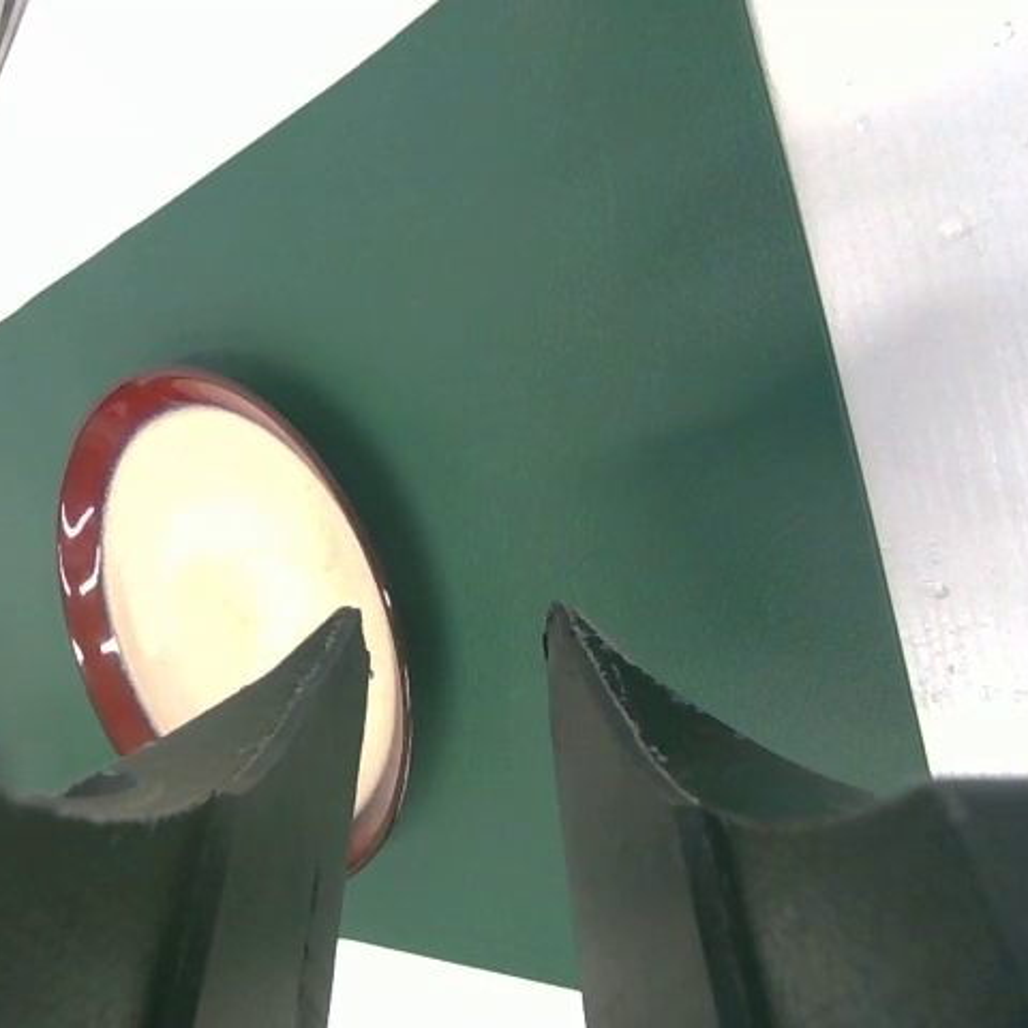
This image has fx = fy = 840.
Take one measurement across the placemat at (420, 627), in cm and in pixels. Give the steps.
Physical size ≈ 29.1 cm
Endpoints: (301, 113), (500, 968)
Apparent size = √((500 - 301)² + (968 - 113)²) = 878 px
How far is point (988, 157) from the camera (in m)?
0.160
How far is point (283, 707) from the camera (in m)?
0.097
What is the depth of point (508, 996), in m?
0.290
